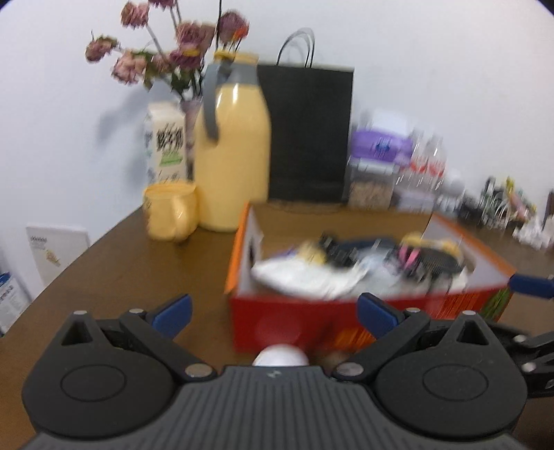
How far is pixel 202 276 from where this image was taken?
0.32 meters

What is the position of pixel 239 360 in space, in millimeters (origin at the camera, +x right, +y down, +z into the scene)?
(-31, 112, 203)

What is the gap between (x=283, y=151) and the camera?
0.54m

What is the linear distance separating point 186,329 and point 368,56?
70.9 cm

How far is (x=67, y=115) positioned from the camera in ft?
1.91

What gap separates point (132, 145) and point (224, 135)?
42.6 centimetres

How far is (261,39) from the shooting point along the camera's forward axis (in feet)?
1.71

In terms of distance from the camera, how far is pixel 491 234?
52.5cm

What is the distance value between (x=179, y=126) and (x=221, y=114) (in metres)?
0.15

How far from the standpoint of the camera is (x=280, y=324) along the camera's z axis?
7.43 inches

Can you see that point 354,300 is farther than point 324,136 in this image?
No

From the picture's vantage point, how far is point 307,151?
53.7cm

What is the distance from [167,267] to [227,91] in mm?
288

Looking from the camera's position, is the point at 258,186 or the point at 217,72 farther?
the point at 258,186

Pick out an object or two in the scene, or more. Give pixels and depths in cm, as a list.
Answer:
- white cloth (305,277): 22.3 cm
- yellow mug (170,215): 38.3 cm
- milk carton (164,145): 46.7 cm
- black paper bag (308,132): 52.2 cm
- yellow jug (232,156): 40.2 cm

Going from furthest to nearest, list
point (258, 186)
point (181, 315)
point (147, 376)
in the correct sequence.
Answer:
1. point (258, 186)
2. point (181, 315)
3. point (147, 376)

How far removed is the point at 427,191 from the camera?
24.52 inches

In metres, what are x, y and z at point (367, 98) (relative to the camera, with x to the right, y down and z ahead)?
(0.240, -0.345, 0.577)
